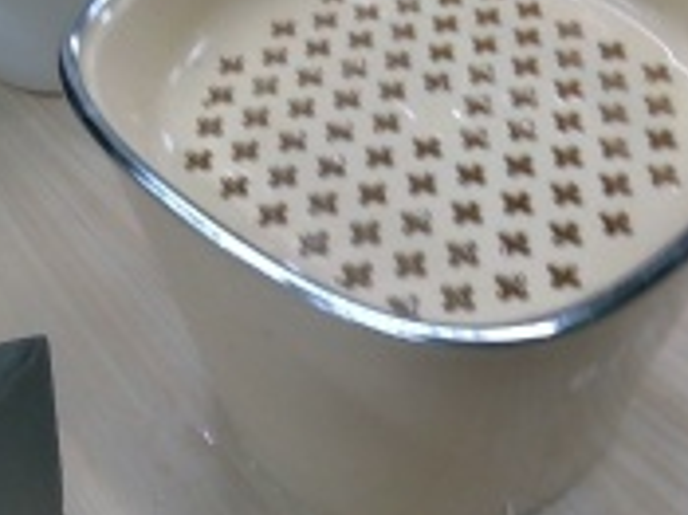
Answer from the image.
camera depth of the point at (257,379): 20 cm
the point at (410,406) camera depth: 17 cm
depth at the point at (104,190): 34 cm
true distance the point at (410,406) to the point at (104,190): 21 cm
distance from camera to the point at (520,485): 22 cm
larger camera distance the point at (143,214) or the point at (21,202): the point at (21,202)
